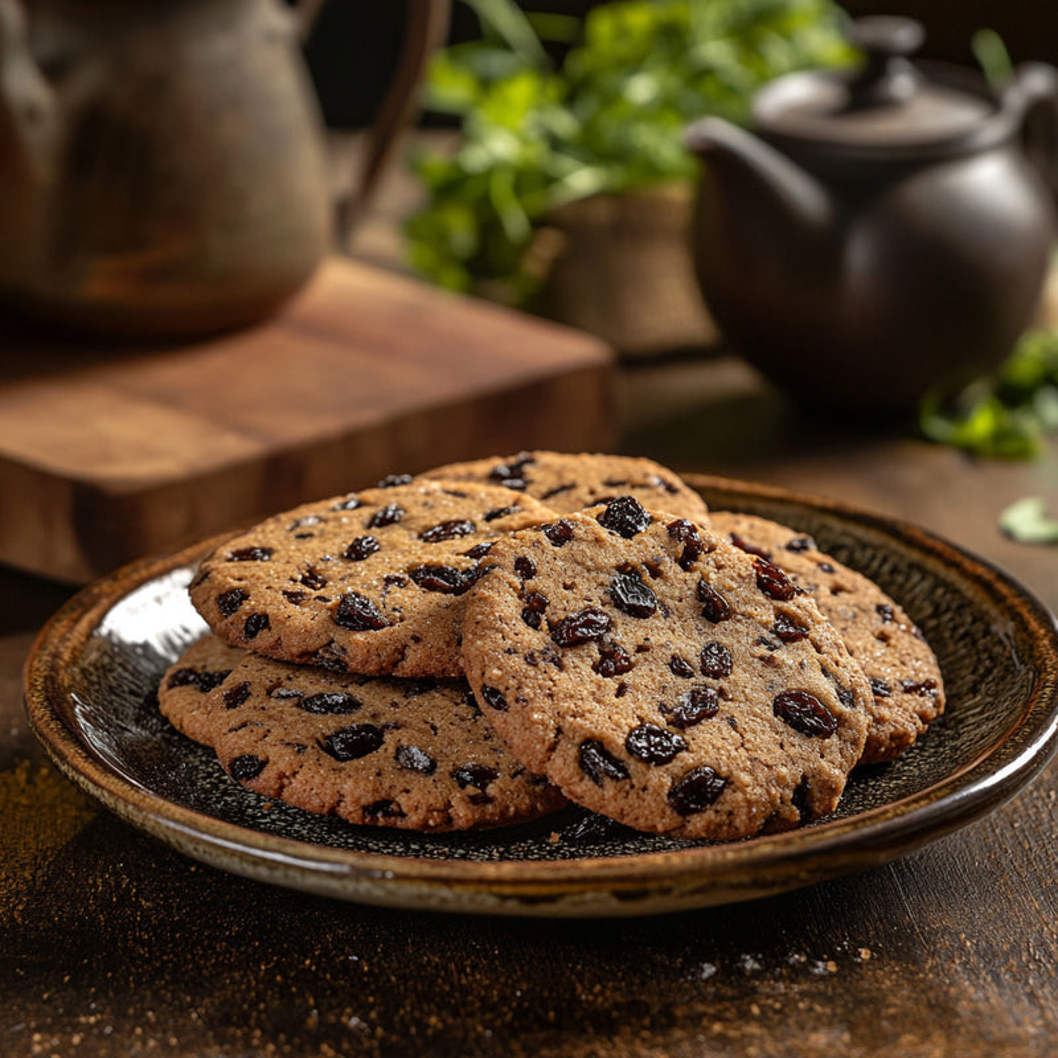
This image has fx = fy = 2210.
Q: please estimate depth for the teapot spout seen at (759, 185)
(Unit: cm) Round it. Number only.
A: 69
Q: How much does the stack of cookies seen at (545, 657) measure along its longest side? (Unit: cm) Round it. Number only.
A: 16
Q: Measure longest side of the teapot lid seen at (877, 98). (Unit: cm) Round it. Number only.
A: 7
Q: Before I go further, how long is the raisin cookie seen at (364, 747)? (Unit: cm) Round it. Number only.
A: 9
Q: Width of the plant pot seen at (626, 271) please. (Unit: cm) Round it. Number only.
A: 7
Q: Does a 10 cm opening suffice to grasp the cookie seen at (665, 676) across its width?
A: Yes
